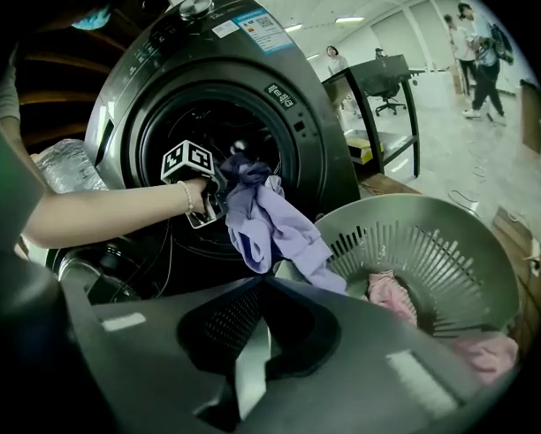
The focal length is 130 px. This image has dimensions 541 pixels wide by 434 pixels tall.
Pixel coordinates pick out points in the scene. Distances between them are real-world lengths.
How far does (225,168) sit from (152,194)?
0.586 feet

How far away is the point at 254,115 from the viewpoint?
21.0cm

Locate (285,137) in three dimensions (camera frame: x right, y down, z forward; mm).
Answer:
(29, -153, 235)

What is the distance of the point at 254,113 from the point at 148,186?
0.970ft

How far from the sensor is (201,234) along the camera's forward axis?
0.363 metres

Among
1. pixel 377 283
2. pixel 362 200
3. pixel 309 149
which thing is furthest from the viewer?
pixel 377 283

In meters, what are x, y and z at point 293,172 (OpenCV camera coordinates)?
(0.051, -0.096, 0.277)

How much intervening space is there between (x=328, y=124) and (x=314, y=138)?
0.133 ft

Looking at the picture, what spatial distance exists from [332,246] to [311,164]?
18.6 cm

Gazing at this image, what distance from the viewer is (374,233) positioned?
246mm

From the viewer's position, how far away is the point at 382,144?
1.974 ft

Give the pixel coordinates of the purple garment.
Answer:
(270, 222)

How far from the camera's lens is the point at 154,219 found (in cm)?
18.0

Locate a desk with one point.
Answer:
(377, 79)

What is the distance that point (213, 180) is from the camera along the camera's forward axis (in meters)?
0.248

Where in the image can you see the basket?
[430,241]

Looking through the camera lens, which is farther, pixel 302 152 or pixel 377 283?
pixel 377 283

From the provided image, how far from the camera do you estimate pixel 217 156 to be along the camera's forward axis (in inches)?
24.50

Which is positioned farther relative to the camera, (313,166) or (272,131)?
(313,166)

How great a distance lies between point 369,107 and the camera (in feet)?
1.370
